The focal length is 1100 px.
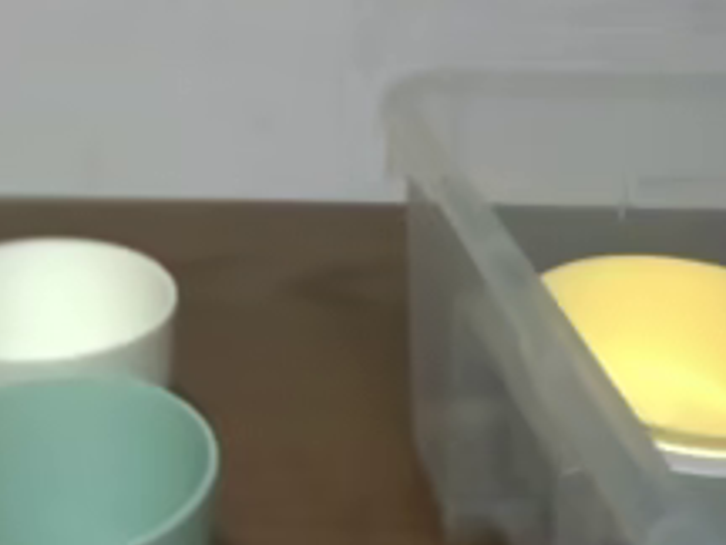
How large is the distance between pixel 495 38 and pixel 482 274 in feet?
1.16

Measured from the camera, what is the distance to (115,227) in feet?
1.94

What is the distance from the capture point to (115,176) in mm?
613

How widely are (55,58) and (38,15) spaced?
2.2cm

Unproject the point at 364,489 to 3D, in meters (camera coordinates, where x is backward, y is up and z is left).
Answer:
(-0.397, -0.080, -0.001)

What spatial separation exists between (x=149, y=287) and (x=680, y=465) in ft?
0.58

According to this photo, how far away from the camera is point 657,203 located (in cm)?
41.0

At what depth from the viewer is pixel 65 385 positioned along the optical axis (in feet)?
0.99

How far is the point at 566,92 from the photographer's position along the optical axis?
0.39m

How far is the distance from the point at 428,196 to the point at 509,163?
3.62 inches

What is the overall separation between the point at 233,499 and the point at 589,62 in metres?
0.33

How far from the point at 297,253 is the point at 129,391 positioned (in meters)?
0.28

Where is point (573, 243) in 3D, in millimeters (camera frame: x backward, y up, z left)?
(-411, 10, -80)

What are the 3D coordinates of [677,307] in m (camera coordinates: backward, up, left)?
(-0.416, -0.014, -0.122)

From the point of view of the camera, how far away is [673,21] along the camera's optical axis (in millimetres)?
584

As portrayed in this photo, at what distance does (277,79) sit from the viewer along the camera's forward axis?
1.944 feet

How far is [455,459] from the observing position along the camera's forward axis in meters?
0.36

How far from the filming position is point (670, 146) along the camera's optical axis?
0.40m
